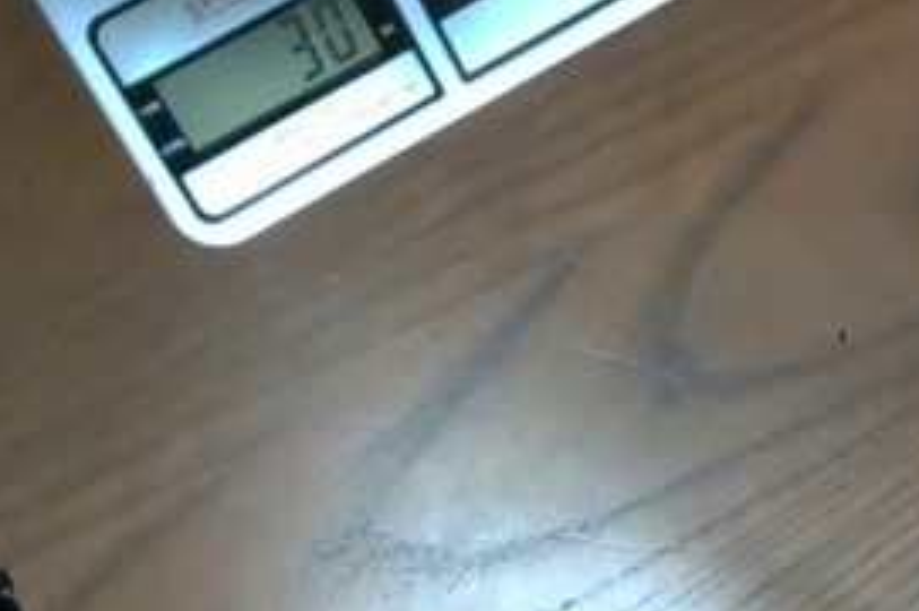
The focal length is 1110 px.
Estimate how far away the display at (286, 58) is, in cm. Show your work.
Real size ≈ 5.1 cm
Edge pixels: (173, 116), (363, 19)
Apparent size = sqrt((363 - 173)^2 + (116 - 19)^2) = 213 px
Distance from the camera = focal length * real size / apparent size = 1110 * 5.1 / 213 = 26.6 cm
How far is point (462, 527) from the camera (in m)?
0.298
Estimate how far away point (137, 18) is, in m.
0.259
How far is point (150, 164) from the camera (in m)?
0.263
